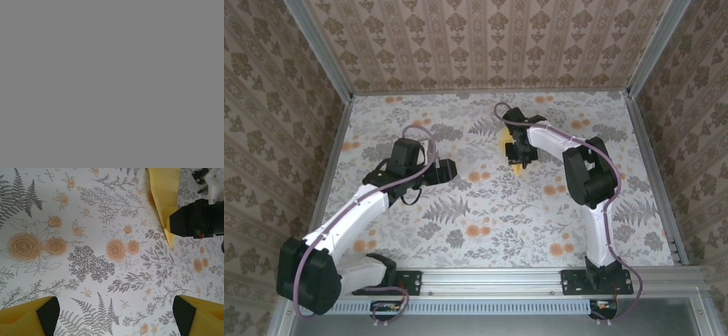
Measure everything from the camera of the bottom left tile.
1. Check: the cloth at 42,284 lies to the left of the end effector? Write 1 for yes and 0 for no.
1
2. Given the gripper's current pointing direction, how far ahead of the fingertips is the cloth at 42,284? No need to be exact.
About 3 in.
